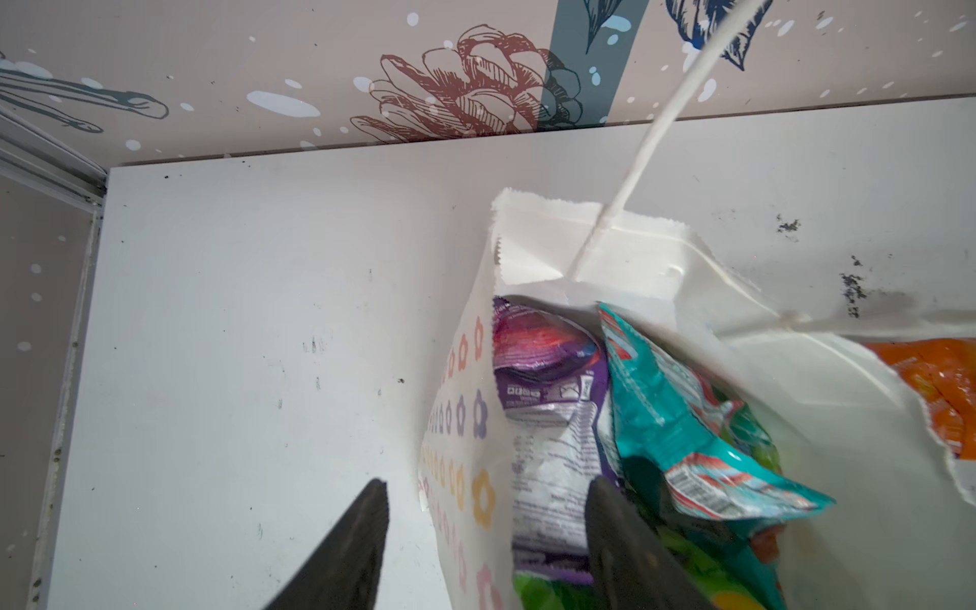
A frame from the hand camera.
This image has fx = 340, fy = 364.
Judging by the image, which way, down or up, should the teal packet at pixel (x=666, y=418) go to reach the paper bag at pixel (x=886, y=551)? down
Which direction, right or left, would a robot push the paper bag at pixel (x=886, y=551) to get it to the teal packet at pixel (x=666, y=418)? left
